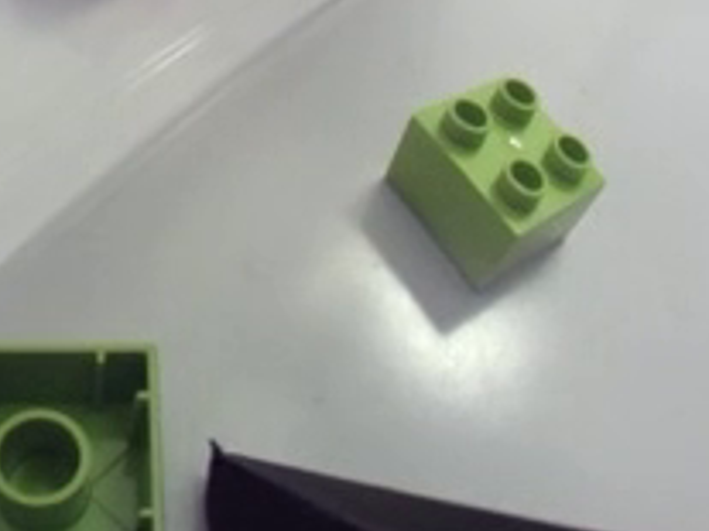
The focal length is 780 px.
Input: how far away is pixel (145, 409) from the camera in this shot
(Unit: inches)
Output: 3.9 in.
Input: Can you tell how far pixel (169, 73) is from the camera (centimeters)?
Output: 16.2 cm.
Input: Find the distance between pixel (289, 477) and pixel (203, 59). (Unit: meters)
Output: 0.107 m.
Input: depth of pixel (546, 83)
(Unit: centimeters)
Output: 20.0 cm.
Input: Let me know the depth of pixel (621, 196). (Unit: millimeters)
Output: 184 mm.
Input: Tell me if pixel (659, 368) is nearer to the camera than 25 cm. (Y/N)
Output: Y.
